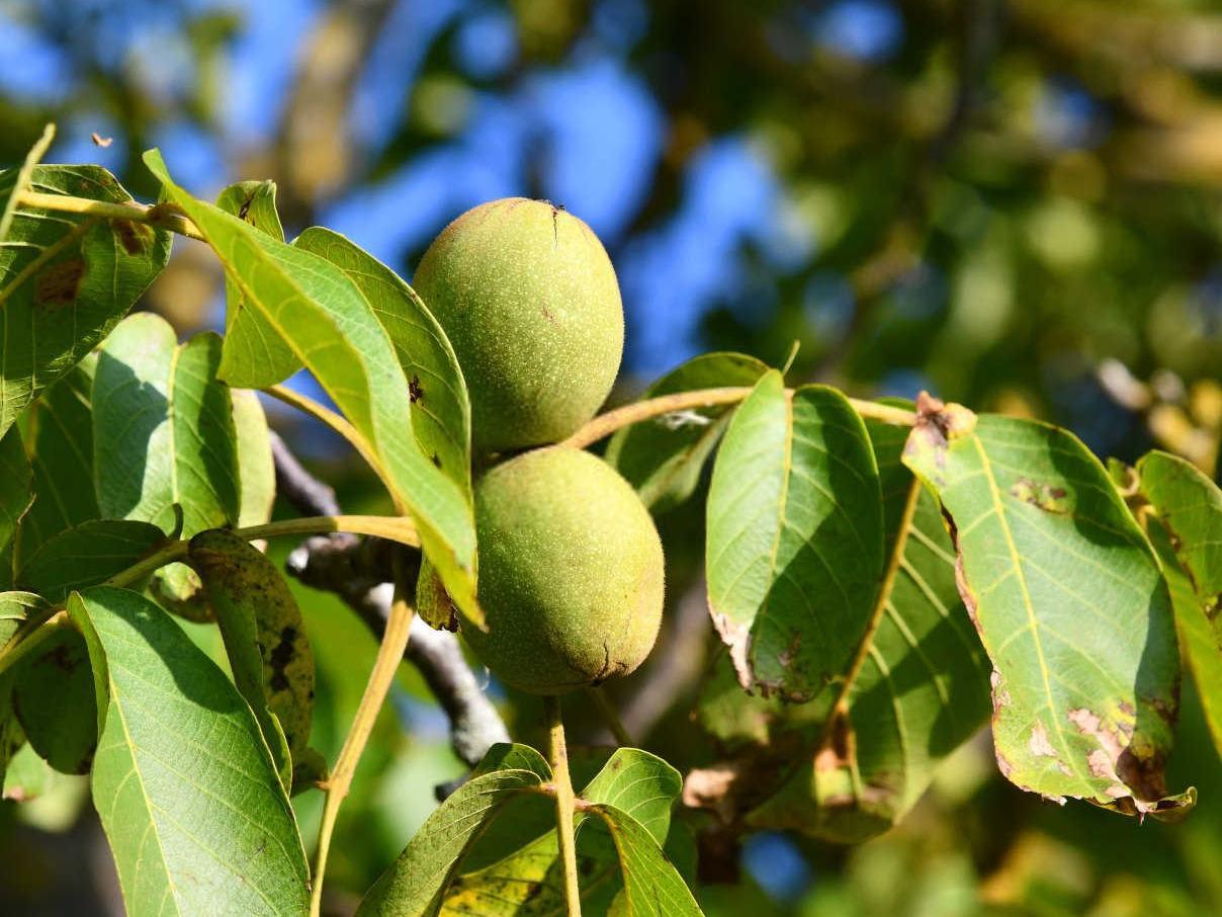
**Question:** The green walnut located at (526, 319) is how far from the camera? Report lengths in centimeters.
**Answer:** 41.3 cm.

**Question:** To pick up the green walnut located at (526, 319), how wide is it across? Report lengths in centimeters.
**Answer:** 3.6 cm.

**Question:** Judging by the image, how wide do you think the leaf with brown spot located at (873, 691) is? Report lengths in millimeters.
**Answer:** 60 mm.

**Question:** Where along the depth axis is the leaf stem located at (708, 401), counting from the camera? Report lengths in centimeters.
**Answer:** 43.4 cm.

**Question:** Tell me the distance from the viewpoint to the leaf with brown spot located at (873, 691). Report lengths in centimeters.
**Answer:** 46.8 cm.

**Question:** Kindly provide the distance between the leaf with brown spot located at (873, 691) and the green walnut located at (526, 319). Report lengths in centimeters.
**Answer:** 12.6 cm.

